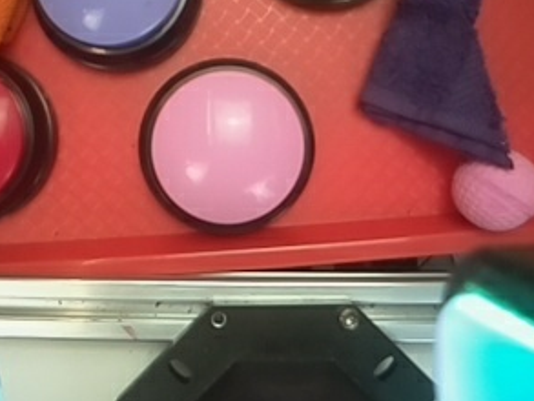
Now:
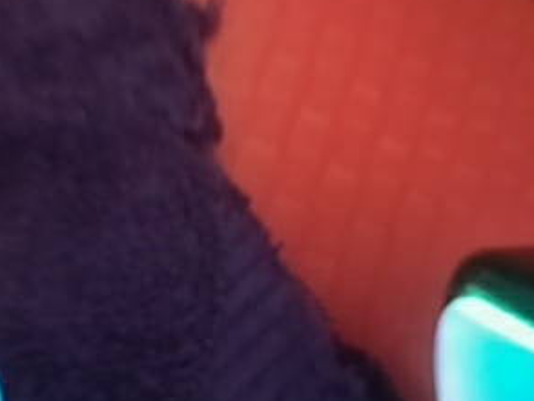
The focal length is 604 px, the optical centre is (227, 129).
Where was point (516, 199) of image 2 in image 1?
out of view
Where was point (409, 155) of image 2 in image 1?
[525, 69]
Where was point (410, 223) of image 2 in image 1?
[517, 91]
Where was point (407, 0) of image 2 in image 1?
out of view
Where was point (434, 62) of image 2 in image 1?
out of view
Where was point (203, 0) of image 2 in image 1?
out of view
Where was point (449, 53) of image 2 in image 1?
out of view
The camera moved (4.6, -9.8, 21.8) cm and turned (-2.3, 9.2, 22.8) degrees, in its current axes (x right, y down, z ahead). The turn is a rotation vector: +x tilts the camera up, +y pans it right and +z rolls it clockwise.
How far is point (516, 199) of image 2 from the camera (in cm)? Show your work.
Match in image 1: out of view, so can't triangulate
Depth by eye ≈ 11.6 cm
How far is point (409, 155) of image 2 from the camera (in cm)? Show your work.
Match in image 1: (525, 69)
Lens distortion: too large to triangulate
Depth by eye ≈ 11.3 cm
